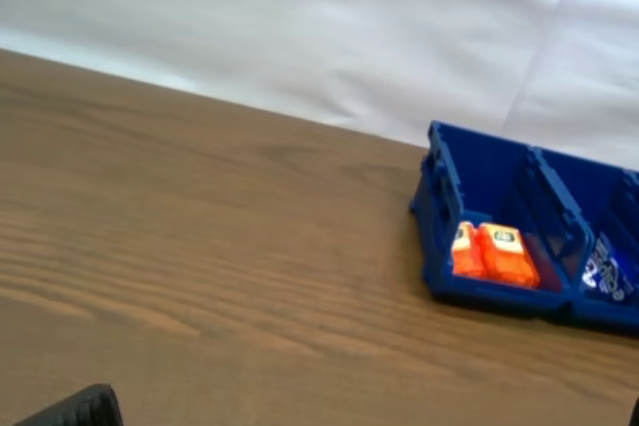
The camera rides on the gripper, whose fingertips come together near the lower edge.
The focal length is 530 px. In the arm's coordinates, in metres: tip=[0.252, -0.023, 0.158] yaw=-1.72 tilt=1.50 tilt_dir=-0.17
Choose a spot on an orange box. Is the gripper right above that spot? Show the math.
Orange box: at (511, 269)
Spot straight below the gripper: below the picture
Offset right in the picture ≈ 0.129 m
Offset up in the picture ≈ 0.269 m
Picture right, in the arm's axes = (cos(yaw), sin(yaw)) = (cos(-1.72), sin(-1.72)) = (-0.149, -0.989)
Picture up, in the arm's axes = (-sin(yaw), cos(yaw)) = (0.989, -0.149)
Move = offset right × picture right + offset up × picture up = 0.129 × (-0.149, -0.989) + 0.269 × (0.989, -0.149) = (0.247, -0.168) m
New position = tip + move = (0.252, -0.023) + (0.247, -0.168) = (0.499, -0.191) m
Length of the move = √(0.247² + (-0.168)²) = 0.299 m
Lined up (within 0.02 m)? 0.299 ≥ 0.02, so no
